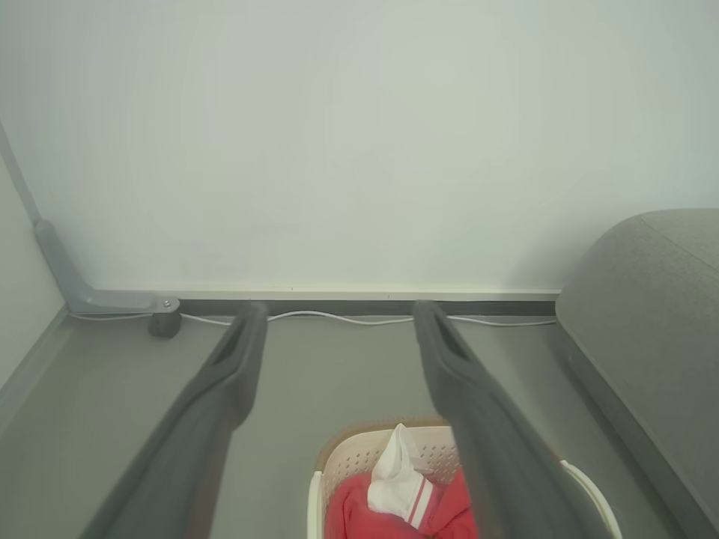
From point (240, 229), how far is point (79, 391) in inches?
15.23

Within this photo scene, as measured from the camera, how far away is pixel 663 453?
1.563ft

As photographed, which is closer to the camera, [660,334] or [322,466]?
[322,466]

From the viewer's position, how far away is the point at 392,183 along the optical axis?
63.7cm

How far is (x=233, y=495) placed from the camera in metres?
0.494

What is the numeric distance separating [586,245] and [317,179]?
0.568m

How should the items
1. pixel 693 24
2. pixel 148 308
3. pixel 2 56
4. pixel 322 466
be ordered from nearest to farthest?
pixel 322 466 → pixel 2 56 → pixel 693 24 → pixel 148 308

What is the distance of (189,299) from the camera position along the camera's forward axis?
73.6 cm

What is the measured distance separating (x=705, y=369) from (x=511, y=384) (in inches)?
11.88

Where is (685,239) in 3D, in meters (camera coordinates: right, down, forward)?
(0.442, -0.041, 0.499)

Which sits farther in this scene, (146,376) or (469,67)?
(146,376)

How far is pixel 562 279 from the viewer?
82.2cm

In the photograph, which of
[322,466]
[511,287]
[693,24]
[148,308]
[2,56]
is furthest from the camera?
[511,287]

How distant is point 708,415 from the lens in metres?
0.420

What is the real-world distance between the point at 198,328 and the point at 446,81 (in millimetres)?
640

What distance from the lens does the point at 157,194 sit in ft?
1.982

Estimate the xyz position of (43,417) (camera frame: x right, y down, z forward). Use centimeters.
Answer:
(-50.4, 23.8, 55.7)

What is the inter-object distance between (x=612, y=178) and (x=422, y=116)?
1.254 ft

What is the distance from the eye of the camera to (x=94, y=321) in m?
0.727

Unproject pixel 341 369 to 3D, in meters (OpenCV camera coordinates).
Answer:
(-0.033, 0.185, 0.684)

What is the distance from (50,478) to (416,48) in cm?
79.7

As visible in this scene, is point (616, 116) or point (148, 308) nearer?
point (616, 116)

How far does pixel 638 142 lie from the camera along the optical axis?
2.060 ft
